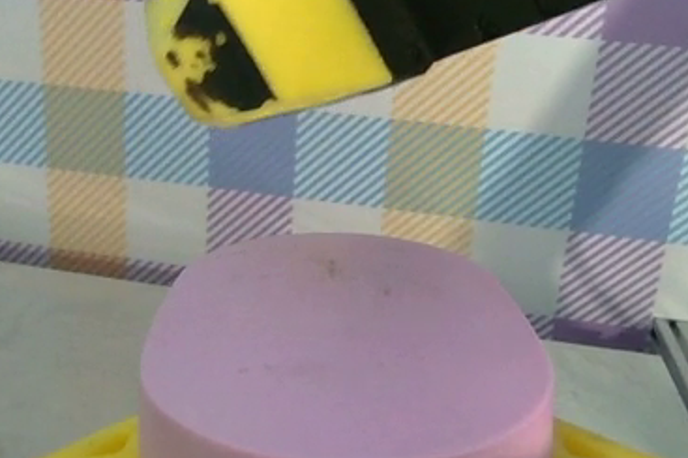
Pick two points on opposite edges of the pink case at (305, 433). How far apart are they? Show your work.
Actual size ≈ 3.4 cm
Opposite edges: (141, 433), (550, 433)
Size in the image = 550 − 141 = 409 px
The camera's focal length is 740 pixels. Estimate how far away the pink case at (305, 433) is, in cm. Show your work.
Distance from the camera = focal length × actual size / size in the image = 740 × 3.4 / 409 = 6.2 cm
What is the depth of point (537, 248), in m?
0.696
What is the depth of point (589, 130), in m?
0.658
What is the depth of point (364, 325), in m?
0.072
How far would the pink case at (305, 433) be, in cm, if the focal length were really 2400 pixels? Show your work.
Distance from the camera = focal length × actual size / size in the image = 2400 × 3.4 / 409 = 20.0 cm
